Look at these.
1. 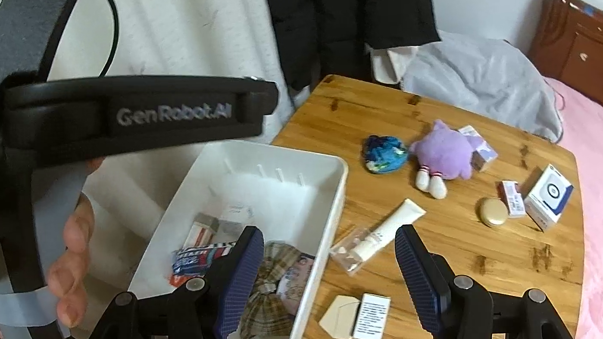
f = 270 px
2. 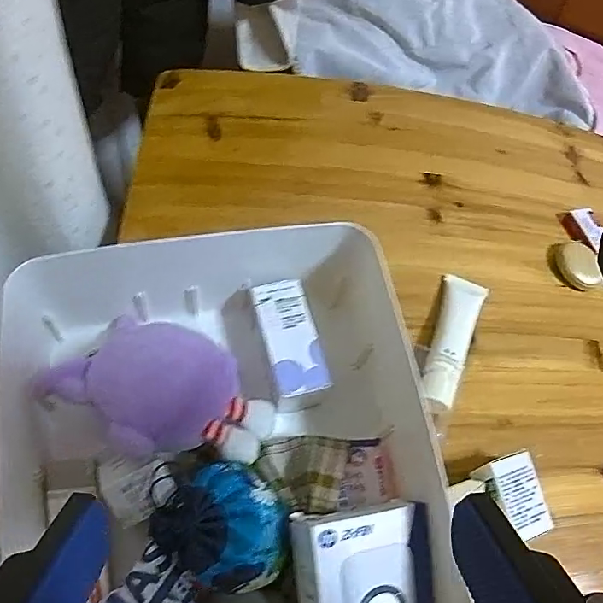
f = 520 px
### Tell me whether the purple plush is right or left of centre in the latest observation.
left

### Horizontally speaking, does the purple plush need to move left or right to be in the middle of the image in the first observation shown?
left

